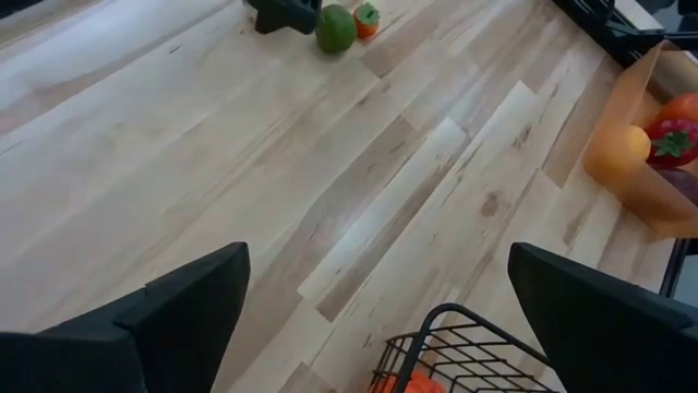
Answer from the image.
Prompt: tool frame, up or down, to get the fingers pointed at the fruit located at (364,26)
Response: It's up in the gripper's frame.

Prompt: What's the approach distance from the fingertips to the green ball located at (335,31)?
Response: Around 0.324 m forward.

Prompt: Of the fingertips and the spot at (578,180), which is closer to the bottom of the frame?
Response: The fingertips are nearer the bottom of the frame than the spot at (578,180).

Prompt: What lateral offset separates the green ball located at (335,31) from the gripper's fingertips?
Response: I'd say 0.029 m to the left.

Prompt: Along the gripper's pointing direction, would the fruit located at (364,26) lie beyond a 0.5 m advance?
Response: nope

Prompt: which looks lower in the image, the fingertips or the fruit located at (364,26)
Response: In the image, the fingertips appear lower than the fruit located at (364,26).

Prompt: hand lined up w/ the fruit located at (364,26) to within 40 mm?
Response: nope

